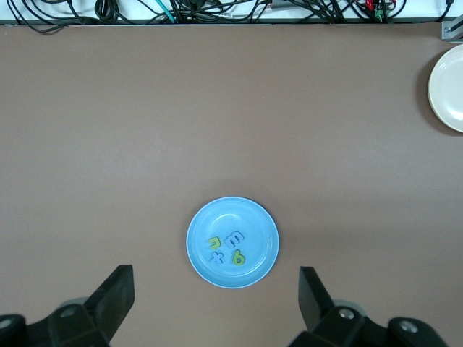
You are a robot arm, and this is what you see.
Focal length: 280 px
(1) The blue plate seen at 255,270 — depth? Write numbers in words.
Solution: Six hundred sixteen millimetres
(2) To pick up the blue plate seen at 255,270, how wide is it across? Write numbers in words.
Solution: Two hundred millimetres
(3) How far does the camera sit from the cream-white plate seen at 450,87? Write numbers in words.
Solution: Six hundred twenty-three millimetres
